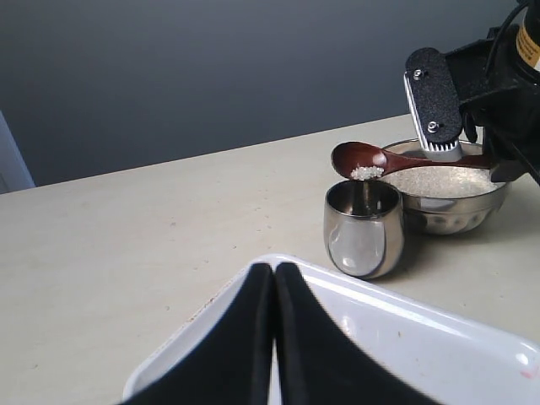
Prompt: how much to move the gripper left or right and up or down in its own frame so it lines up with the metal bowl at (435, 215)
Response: Right: 16.4 centimetres / down: 10.3 centimetres

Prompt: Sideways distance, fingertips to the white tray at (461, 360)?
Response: Right: 14.4 centimetres

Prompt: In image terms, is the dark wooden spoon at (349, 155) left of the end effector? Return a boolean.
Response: False

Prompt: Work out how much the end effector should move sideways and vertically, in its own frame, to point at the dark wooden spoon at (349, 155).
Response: Right: 8.6 centimetres / down: 5.7 centimetres

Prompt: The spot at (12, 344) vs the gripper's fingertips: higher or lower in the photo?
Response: Lower

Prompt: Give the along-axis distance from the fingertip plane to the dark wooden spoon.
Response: About 33.1 centimetres

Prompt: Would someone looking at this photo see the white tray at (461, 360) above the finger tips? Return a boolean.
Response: False

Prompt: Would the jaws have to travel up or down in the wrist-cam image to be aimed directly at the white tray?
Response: Down

